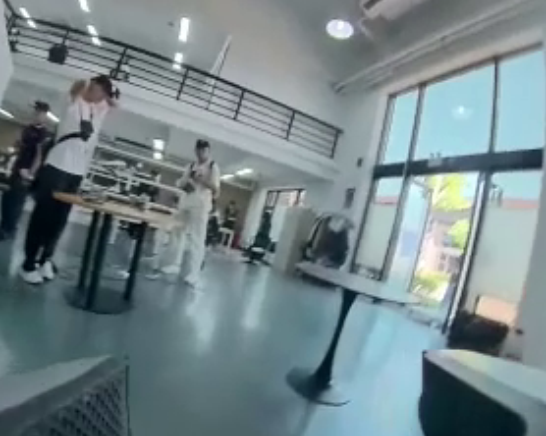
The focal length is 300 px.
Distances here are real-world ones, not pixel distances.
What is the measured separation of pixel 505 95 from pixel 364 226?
3.876 meters

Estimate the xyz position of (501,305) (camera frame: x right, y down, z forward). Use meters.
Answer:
(3.313, 1.285, 3.592)

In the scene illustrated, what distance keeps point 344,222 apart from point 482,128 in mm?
3290

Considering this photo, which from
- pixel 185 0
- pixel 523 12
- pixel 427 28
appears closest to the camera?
pixel 523 12

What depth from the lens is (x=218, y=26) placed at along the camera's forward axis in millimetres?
6347

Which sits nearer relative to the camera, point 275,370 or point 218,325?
point 275,370

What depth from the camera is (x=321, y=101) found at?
24.603 feet

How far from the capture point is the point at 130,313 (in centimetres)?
226.2

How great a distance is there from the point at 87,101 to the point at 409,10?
6.115 m

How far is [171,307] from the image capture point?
107.11 inches

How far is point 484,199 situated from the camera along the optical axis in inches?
166.23

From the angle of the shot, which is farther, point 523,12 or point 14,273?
point 523,12

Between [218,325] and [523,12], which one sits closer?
[218,325]

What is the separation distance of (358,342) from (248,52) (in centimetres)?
673.4

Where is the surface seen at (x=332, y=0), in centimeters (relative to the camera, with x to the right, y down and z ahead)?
(136.3, -497.7, 580.9)

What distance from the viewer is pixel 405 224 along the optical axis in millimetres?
5709

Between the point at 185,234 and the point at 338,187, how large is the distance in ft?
14.559

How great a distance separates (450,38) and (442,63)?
518 mm

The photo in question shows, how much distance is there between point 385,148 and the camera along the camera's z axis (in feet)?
21.313

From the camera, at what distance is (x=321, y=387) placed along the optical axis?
6.145 feet

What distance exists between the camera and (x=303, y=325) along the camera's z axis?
10.823 feet

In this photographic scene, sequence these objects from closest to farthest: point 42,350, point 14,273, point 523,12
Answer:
point 42,350 < point 14,273 < point 523,12

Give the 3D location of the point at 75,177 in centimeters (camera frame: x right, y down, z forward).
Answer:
(-168.7, -33.9, 225.9)
